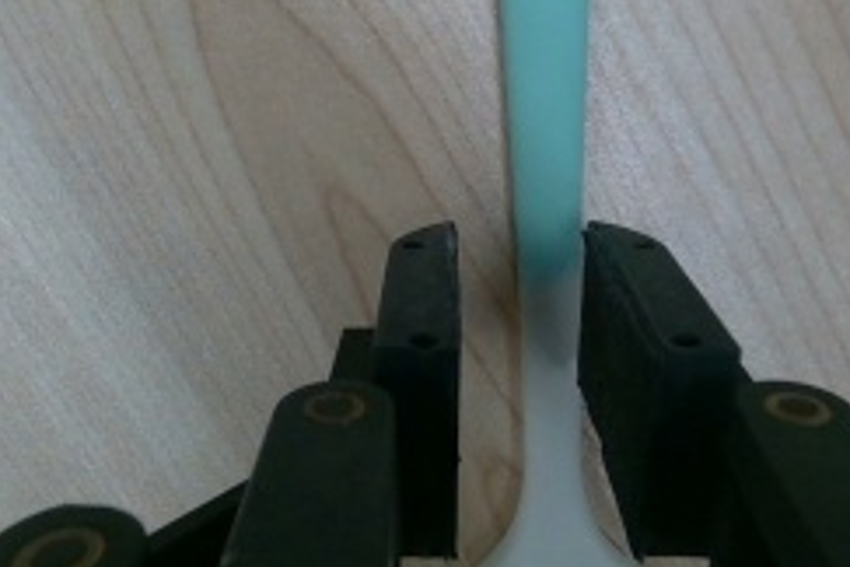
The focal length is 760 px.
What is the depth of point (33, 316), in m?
0.11
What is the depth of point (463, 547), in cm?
11.7
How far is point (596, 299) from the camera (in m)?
0.09
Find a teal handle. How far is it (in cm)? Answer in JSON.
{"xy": [554, 50], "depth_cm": 10.6}
